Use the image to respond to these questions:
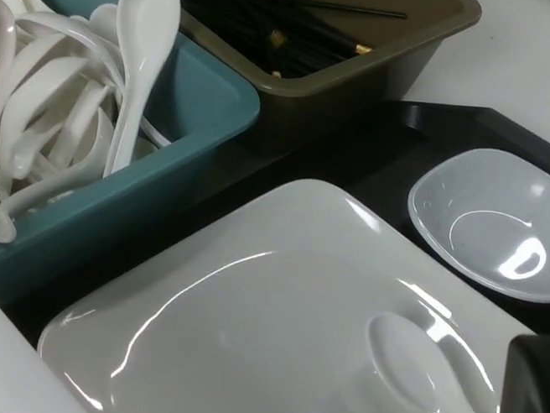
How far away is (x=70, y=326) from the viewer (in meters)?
0.405

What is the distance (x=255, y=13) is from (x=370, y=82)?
139 millimetres

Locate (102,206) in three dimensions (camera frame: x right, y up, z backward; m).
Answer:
(-0.088, 0.000, -0.389)

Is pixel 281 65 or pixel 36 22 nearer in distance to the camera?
pixel 36 22

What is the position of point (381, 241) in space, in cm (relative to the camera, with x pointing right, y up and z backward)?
(6.8, -2.2, -48.5)

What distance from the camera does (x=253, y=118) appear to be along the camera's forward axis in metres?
0.451

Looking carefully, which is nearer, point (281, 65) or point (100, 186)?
point (100, 186)

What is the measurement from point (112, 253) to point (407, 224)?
0.205 metres

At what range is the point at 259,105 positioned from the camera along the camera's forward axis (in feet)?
1.615

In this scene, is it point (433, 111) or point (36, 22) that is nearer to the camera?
point (36, 22)

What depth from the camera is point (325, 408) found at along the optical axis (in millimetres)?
407

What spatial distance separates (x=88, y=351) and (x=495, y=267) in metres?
0.259

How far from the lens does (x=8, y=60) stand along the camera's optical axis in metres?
0.451

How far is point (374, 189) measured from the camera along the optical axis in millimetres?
557

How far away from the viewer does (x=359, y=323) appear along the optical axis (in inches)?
17.67

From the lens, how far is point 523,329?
0.447m

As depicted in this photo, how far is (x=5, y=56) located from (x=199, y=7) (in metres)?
0.227

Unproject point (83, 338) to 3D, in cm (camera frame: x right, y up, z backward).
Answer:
(-10.2, -7.0, -40.3)

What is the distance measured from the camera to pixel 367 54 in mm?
524

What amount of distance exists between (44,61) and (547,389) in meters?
0.412

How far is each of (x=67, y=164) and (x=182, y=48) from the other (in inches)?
4.19
